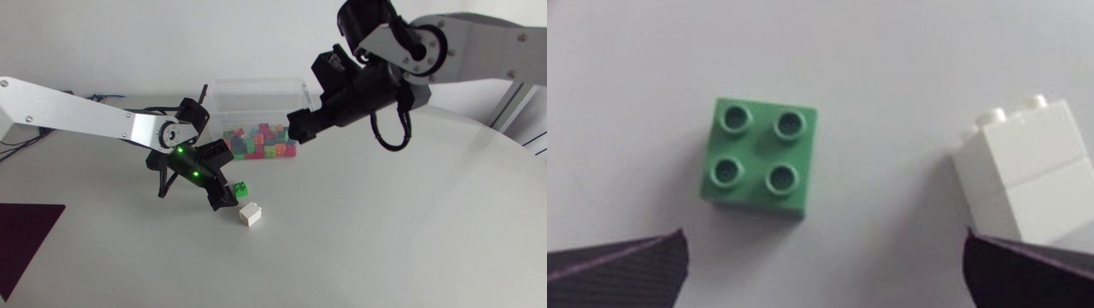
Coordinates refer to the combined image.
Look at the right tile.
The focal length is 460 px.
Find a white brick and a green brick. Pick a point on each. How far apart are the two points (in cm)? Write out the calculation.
White brick: at (1029, 175), depth ≈ 12.1 cm
Green brick: at (758, 158), depth ≈ 13.2 cm
Difference across the image ≈ 7.7 cm
Depth difference = 13.2 - 12.1 = 1.1 cm
Total distance = √(difference across the image² + depth difference²) = √(7.7² + 1.1²) = 7.8 cm
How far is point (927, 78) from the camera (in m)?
0.162
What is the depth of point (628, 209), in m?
0.145
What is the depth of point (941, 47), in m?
0.166
